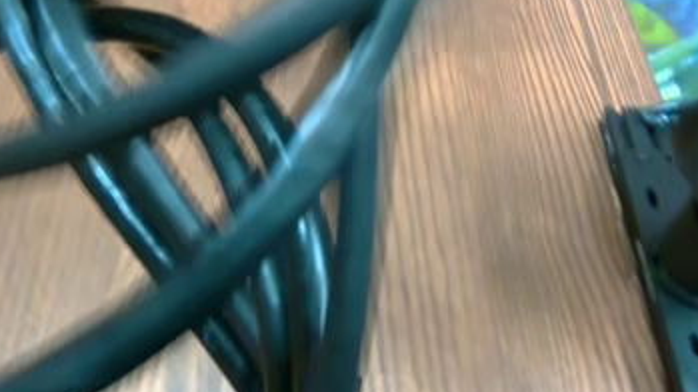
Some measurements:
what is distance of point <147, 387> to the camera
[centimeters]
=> 40.5cm
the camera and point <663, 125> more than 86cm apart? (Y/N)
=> N
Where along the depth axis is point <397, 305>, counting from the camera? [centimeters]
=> 44.0cm
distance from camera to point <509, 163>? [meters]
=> 0.515m
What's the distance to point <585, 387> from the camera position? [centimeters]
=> 40.7cm
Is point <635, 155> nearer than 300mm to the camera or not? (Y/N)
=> N
